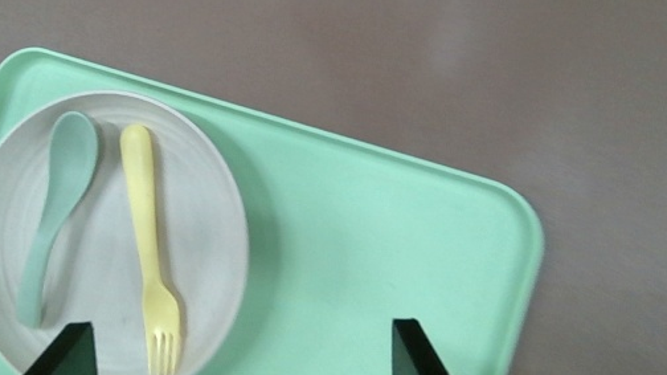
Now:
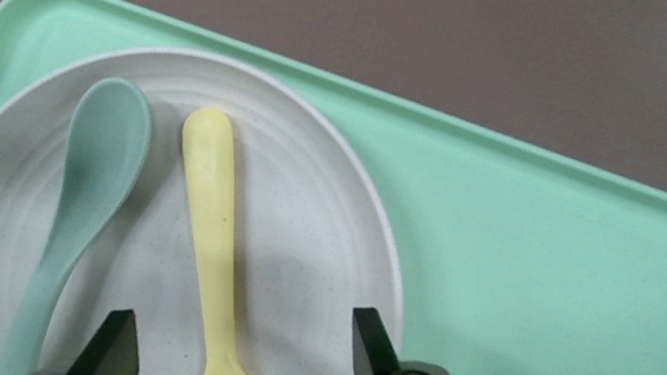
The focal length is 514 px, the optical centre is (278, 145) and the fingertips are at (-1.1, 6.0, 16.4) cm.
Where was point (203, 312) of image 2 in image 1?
[139, 254]
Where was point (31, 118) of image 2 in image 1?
[25, 140]
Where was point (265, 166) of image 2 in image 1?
[173, 158]
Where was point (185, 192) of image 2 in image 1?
[124, 179]
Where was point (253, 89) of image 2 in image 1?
[157, 112]
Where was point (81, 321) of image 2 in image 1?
[67, 266]
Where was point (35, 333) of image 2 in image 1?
[39, 274]
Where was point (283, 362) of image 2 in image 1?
[190, 280]
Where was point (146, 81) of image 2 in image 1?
[95, 110]
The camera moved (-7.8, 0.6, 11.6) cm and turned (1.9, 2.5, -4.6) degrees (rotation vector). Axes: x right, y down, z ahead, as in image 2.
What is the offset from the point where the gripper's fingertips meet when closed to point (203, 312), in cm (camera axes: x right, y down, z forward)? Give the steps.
In image 1: (139, 254)
Lens distortion: small
With the camera's turn undone = (139, 254) rotated by (-1.9, -2.5, 4.6) degrees = (104, 261)
Parallax in x = 104 - 203 = -99 px
Pixels from centre = 104 - 278 = -174 px
Depth = (focal length · move right - pixels from centre · move ahead) / parallax = (514 · (-7.8) - (-174) · 11.6) / (-99) = (-4009.2 - (-2018.4)) / (-99) = -1990.8 / (-99) = 20.1 cm
Right of the camera = (x - centre x) · depth / focal length = (203 - 278) · 20.1 / 514 = -2.9 cm
Down from the camera = (y - centre y) · depth / focal length = (312 - 145) · 20.1 / 514 = 6.5 cm
From the fingertips = (right, down, depth) - fingertips = (-2.9, 6.5, 20.1) - (-1.1, 6.0, 16.4) = (-1.8, 0.5, 3.7) cm
Between the fingers? no
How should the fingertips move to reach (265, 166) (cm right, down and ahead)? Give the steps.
In image 1: (173, 158)
Lens distortion: small
With the camera's turn undone = (173, 158) rotated by (-1.9, -2.5, 4.6) degrees = (148, 166)
Parallax in x = 148 - 265 = -117 px
Pixels from centre = 148 - 278 = -130 px
Depth = (focal length · move right - pixels from centre · move ahead) / parallax = (514 · (-7.8) - (-130) · 11.6) / (-117) = (-4009.2 - (-1508)) / (-117) = -2501.2 / (-117) = 21.4 cm
Right of the camera = (x - centre x) · depth / focal length = (265 - 278) · 21.4 / 514 = -0.5 cm
Down from the camera = (y - centre y) · depth / focal length = (166 - 145) · 21.4 / 514 = 0.9 cm
From the fingertips = (right, down, depth) - fingertips = (-0.5, 0.9, 21.4) - (-1.1, 6.0, 16.4) = (0.6, -5.1, 5.0) cm
Between the fingers? no
